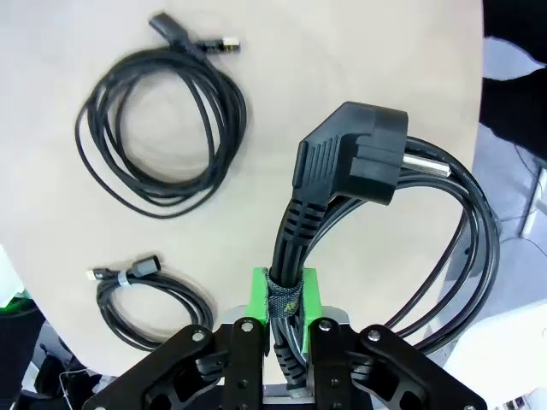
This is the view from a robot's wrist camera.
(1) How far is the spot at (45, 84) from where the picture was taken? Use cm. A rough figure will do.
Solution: 22cm
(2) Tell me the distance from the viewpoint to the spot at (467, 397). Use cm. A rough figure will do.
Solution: 6cm
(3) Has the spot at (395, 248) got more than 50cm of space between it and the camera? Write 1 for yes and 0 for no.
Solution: 0
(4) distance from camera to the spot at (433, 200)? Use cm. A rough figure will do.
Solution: 28cm
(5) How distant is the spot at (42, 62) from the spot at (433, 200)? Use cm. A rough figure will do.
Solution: 40cm
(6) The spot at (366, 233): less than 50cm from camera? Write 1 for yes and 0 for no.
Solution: 1
